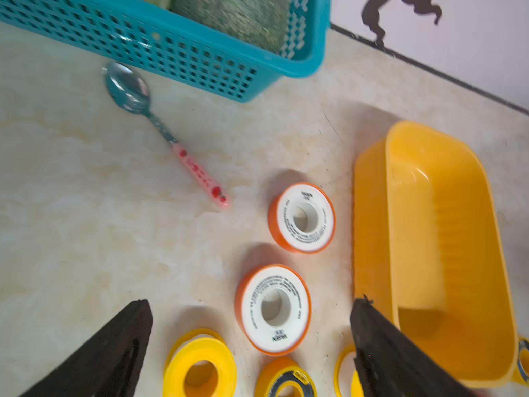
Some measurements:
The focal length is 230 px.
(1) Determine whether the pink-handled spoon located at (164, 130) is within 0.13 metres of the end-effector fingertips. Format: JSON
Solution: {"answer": false}
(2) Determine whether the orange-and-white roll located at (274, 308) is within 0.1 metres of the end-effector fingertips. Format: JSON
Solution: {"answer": false}
